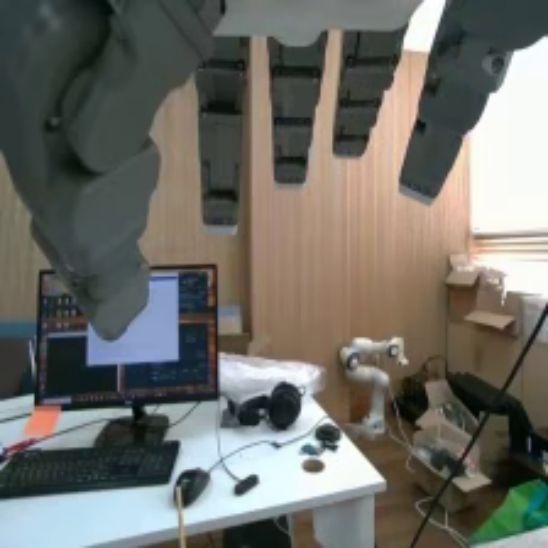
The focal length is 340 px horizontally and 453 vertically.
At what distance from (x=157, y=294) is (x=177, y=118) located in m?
1.909

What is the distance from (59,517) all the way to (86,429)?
37.5 cm

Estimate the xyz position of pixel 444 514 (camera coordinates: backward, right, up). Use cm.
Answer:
(-191.4, 95.9, -105.2)

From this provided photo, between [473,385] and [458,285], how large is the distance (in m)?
0.898

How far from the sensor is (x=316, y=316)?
275.2cm

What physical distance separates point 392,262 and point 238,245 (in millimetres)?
1377

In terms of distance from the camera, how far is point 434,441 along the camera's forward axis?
6.850 ft

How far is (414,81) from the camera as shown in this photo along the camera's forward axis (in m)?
3.096

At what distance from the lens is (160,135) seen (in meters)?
2.605

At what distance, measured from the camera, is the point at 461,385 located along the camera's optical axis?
7.620 ft

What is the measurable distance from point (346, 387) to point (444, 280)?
1259 mm

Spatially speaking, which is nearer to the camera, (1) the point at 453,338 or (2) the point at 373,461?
(2) the point at 373,461

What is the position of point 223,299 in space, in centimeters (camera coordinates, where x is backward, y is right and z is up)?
(-273.7, -43.7, -16.5)

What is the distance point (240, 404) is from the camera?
1.113 metres

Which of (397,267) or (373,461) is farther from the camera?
(397,267)

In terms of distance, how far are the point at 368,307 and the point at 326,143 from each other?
1115 millimetres

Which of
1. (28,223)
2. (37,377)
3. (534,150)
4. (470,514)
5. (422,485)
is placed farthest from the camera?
(534,150)

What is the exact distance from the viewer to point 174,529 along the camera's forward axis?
27.03 inches

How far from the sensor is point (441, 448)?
198.1cm

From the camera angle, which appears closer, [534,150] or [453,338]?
[534,150]

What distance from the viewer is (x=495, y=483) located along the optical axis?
6.906 ft

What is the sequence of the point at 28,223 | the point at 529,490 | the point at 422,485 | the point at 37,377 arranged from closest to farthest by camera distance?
the point at 37,377
the point at 529,490
the point at 422,485
the point at 28,223

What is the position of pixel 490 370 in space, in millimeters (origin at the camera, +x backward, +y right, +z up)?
(-2722, 1743, -604)
